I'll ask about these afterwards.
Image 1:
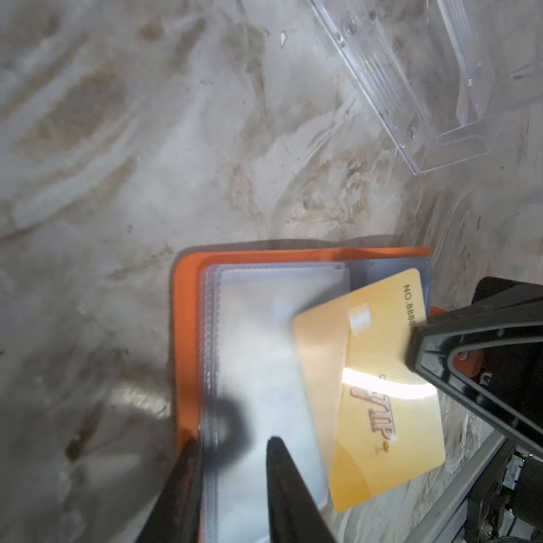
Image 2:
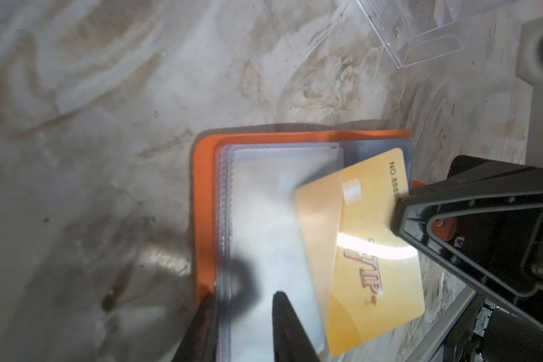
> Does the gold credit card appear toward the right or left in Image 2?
right
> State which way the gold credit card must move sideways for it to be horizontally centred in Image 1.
left
